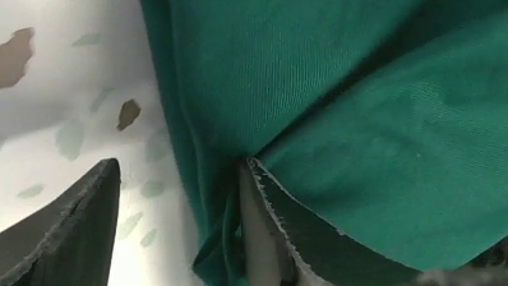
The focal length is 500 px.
Prompt: In this wrist-cam shot, is the dark green cloth located at 405,55 on the left or the right side of the fingers?
Response: right

Prompt: What is the projected distance from the fingertips to the dark green cloth located at 405,55 along the approach direction, in mm? Digits only.
Response: 33

